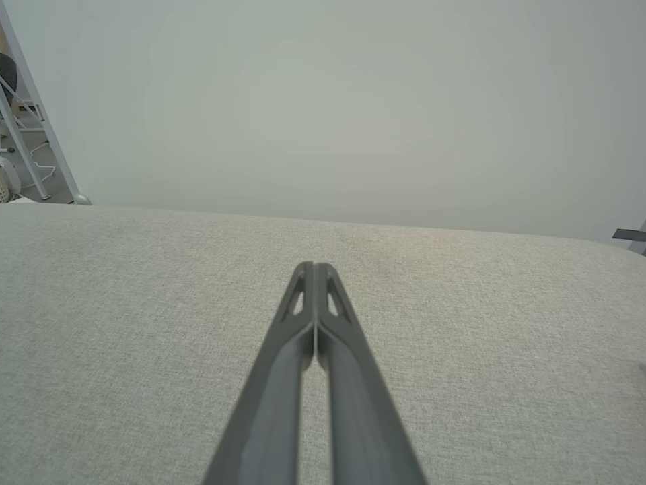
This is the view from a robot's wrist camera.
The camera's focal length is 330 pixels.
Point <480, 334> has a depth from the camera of 27.4cm.
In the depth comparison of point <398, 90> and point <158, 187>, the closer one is point <398, 90>.
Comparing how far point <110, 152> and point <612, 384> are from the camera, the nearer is point <612, 384>.
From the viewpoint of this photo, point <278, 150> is 57.6cm away.
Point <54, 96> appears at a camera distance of 60.1cm.
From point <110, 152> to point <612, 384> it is 81.5cm.
